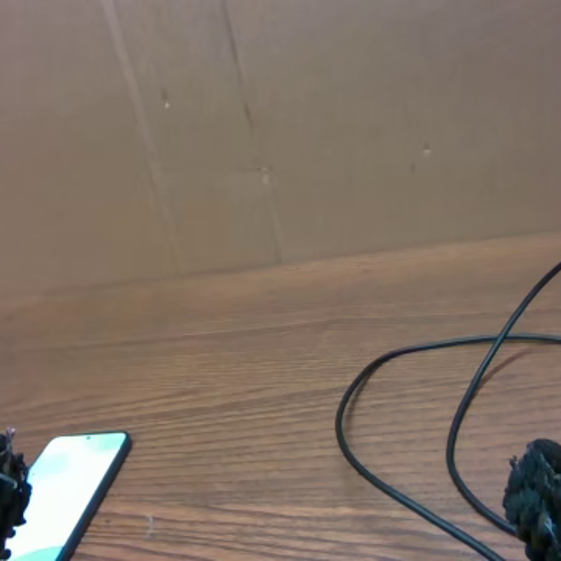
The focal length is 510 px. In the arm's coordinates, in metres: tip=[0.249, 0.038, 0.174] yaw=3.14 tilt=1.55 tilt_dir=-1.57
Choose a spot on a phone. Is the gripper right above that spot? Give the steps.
Phone: at (75, 468)
Where the gripper would land: below the image
Error right in the image ~ -0.197 m
Error up in the image ~ 0.208 m
Image right, in the arm's axes = (cos(yaw), sin(yaw)) = (cos(3.14), sin(3.14)) = (-1.000, 0.002)
Image up, in the arm's axes = (-sin(yaw), cos(yaw)) = (-0.002, -1.000)
Move = error right * image right + error up * image up = -0.197 * (-1.000, 0.002) + 0.208 * (-0.002, -1.000) = (0.197, -0.208) m
Target = tip + move = (0.249, 0.038) + (0.197, -0.208) = (0.446, -0.170) m
Length of the move = sqrt(0.197**2 + (-0.208)**2) = 0.286 m
Lined up (within 0.02 m)? 0.286 >= 0.02, so no
